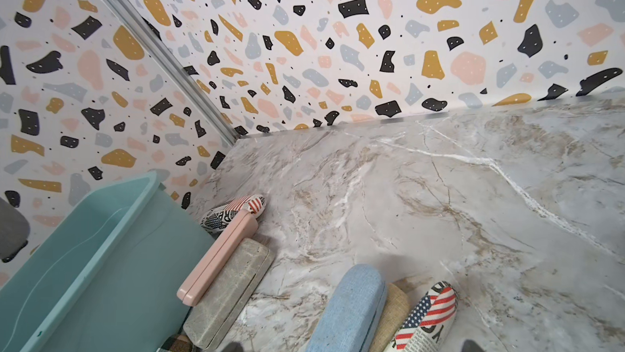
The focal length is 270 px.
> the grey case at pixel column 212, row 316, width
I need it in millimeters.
66 mm.
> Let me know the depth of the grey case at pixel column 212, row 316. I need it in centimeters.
39.3 cm.
